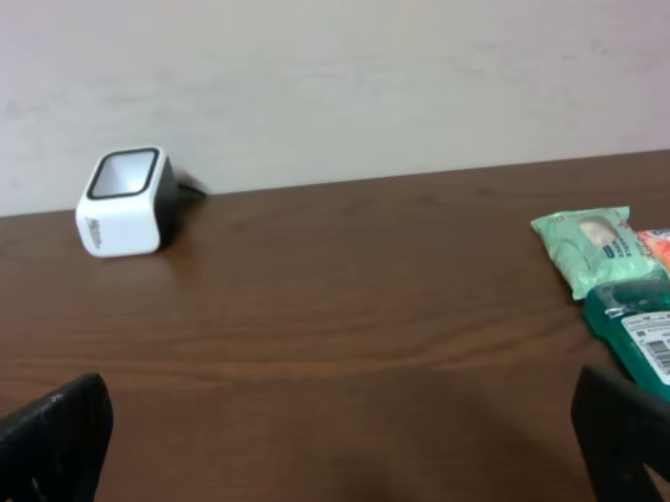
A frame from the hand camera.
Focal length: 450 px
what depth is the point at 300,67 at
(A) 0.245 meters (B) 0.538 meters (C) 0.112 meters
(B) 0.538 meters
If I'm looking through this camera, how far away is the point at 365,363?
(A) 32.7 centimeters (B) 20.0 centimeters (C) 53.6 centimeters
(A) 32.7 centimeters
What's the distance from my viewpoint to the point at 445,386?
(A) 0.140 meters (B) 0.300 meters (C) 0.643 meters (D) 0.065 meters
(B) 0.300 meters
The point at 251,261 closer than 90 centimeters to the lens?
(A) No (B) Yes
(B) Yes
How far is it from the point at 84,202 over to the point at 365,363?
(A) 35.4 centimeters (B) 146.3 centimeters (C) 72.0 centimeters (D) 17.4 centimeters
(A) 35.4 centimeters
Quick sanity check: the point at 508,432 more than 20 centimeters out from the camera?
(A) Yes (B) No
(A) Yes
